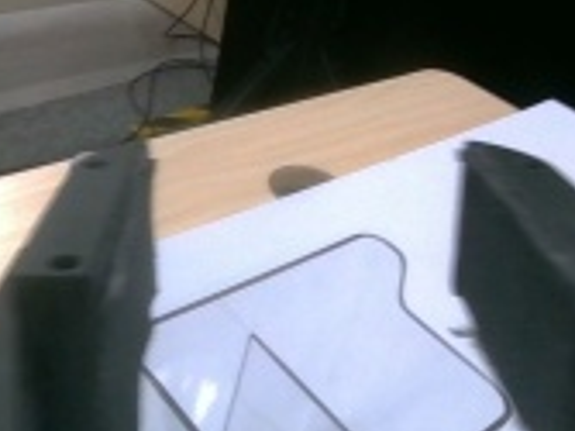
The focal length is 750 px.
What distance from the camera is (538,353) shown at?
82 millimetres

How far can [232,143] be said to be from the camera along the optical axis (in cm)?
48.2

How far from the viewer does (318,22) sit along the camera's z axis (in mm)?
1514

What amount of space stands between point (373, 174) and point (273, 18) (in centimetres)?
108.1

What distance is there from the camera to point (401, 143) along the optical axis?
530 millimetres

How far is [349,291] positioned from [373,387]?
33mm

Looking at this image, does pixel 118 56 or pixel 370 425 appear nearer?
pixel 370 425

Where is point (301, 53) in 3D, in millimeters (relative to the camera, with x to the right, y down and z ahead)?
(27, -339, 1545)

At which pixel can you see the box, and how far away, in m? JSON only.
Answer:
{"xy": [332, 377], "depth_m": 0.244}

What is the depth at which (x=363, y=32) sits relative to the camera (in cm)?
150.3

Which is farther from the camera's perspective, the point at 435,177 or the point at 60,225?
the point at 435,177

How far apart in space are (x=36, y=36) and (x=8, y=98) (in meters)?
0.230

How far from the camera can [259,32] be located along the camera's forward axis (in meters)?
1.474

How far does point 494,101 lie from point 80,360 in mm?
590

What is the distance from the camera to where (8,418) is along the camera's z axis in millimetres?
56

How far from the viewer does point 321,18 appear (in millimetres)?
1511

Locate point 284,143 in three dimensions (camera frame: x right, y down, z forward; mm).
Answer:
(-3, -49, 497)

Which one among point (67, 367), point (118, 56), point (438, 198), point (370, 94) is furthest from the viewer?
point (118, 56)
